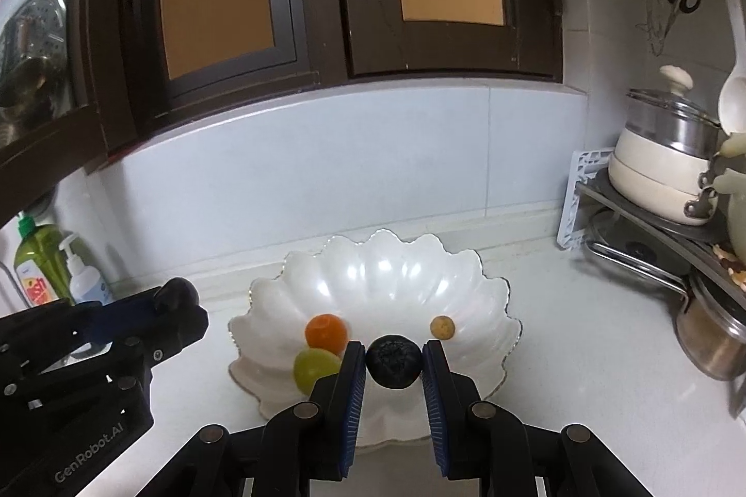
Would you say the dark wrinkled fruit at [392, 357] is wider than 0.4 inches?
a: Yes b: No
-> a
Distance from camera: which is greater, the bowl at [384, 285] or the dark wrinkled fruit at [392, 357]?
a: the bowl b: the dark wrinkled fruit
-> a
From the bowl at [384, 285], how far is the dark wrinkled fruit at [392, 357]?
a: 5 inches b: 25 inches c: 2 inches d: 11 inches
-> d
